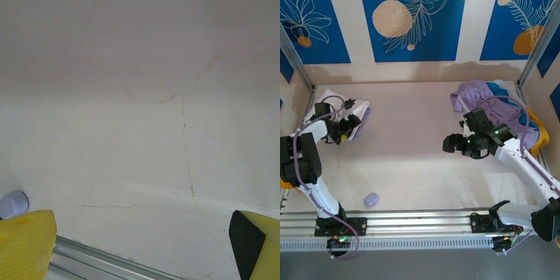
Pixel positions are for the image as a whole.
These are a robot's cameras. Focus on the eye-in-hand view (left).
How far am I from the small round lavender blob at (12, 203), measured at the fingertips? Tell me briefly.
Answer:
36.8 centimetres away.
